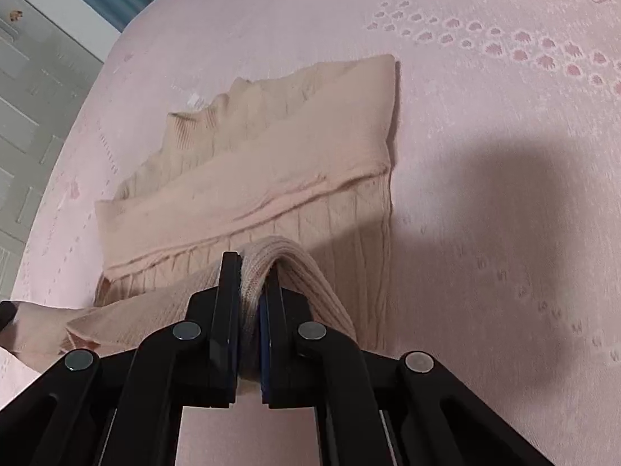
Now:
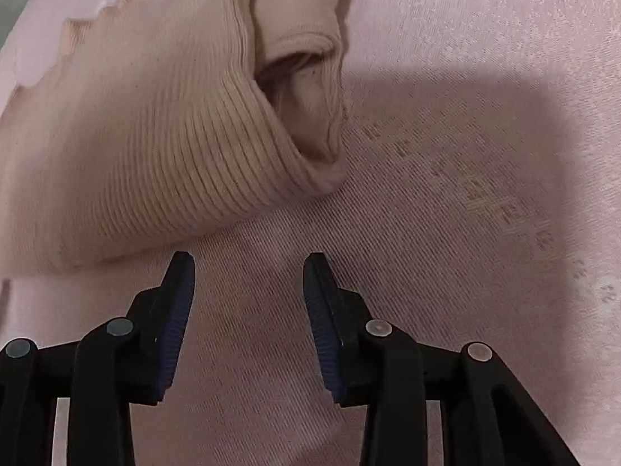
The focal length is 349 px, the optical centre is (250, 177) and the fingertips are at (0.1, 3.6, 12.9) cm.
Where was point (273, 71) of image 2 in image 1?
[344, 185]
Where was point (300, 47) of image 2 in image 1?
[364, 173]
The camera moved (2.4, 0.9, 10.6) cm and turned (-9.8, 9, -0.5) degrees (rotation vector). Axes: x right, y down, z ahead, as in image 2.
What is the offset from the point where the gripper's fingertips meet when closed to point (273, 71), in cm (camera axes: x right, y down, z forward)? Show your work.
Same point in image 1: (344, 185)
Lens distortion: small
Without the rotation = (344, 185) rotated by (9.8, -9, 0.5) degrees = (288, 126)
Disparity in y = 126 − 71 = 55 px
Pixels from centre = 126 − 177 = -51 px
Depth = (focal length × move down − pixels from centre × move ahead) ÷ disparity = (349 × 0.9 − (-51) × 10.6) ÷ 55 = (314.1 − (-540.6)) ÷ 55 = 854.7 ÷ 55 = 15.5 cm
Right of the camera = (x − centre x) × depth ÷ focal length = (273 − 250) × 15.5 ÷ 349 = 1.0 cm
Down from the camera = (y − centre y) × depth ÷ focal length = (71 − 177) × 15.5 ÷ 349 = -4.7 cm
Offset = (right, down, depth) − fingertips = (1.0, -4.7, 15.5) − (0.1, 3.6, 12.9) = (0.9, -8.3, 2.6) cm
Is that point where the fingertips would close? no
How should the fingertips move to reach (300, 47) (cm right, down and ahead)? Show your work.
Same point in image 1: (364, 173)
Lens distortion: too large to triangulate
Depth by eye ≈ 13.8 cm
Right of the camera ≈ 2.1 cm
Down from the camera ≈ -5.4 cm
Offset = (right, down, depth) − fingertips = (2.1, -5.4, 13.8) − (0.1, 3.6, 12.9) = (2.0, -9.0, 0.9) cm
Is that point where the fingertips would close? no
